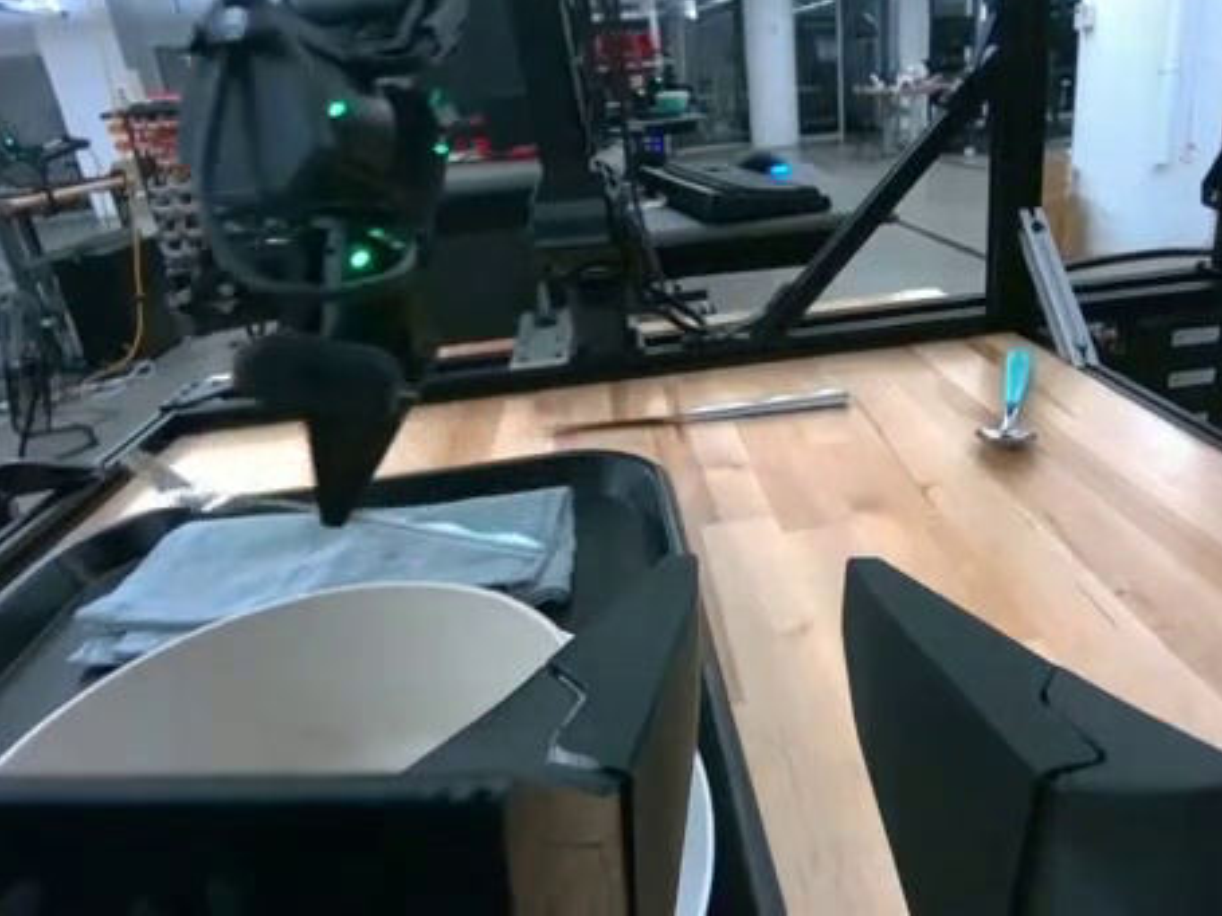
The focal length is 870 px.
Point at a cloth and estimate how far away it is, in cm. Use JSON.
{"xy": [235, 565], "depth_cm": 48.1}
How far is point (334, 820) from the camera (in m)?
0.035
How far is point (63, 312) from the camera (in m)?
3.140
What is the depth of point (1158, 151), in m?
3.449
